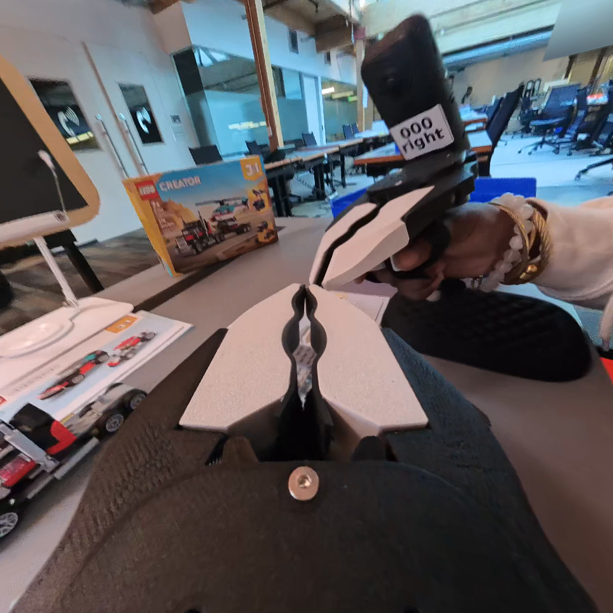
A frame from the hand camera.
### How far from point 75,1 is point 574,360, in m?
About 5.886 metres apart.

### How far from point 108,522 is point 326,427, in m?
About 0.178 metres apart.

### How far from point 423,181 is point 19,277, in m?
About 4.411 metres apart.

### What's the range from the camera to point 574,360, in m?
The camera is 0.219 metres from point 574,360.

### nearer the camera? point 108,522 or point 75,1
Should be point 108,522.

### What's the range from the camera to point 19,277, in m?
2.973 metres from the camera.

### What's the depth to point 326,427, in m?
About 0.207 metres from the camera.

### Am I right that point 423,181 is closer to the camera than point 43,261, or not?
Yes.

